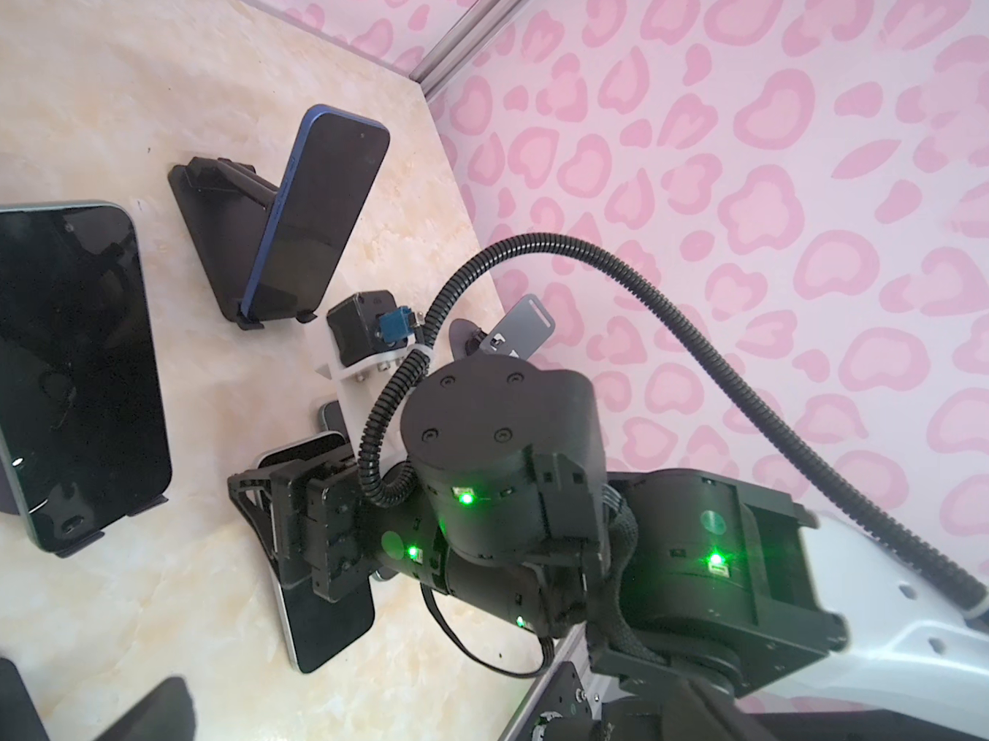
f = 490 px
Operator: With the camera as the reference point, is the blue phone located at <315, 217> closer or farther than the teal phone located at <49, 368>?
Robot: farther
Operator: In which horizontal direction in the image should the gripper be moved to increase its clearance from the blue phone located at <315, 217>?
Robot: right
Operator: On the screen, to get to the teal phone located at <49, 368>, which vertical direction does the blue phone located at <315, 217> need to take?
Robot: down
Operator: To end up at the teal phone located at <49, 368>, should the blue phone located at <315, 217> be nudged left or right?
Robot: left
